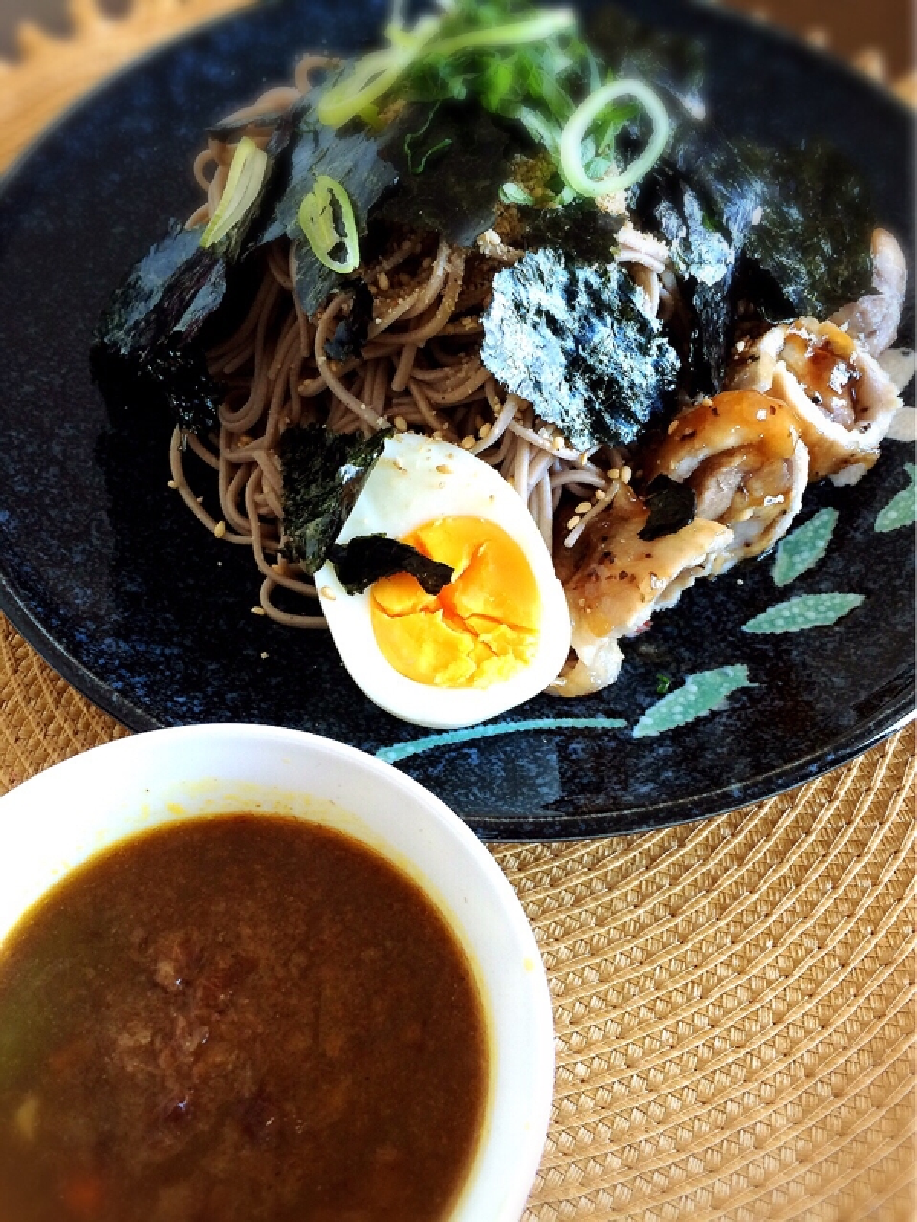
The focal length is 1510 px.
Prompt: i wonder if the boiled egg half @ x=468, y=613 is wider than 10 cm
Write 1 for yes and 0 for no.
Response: 0

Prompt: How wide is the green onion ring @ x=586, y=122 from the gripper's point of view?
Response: 1.7 cm

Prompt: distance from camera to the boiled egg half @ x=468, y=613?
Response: 27.4 cm

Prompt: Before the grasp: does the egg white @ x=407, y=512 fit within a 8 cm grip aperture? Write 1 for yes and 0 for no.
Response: 1

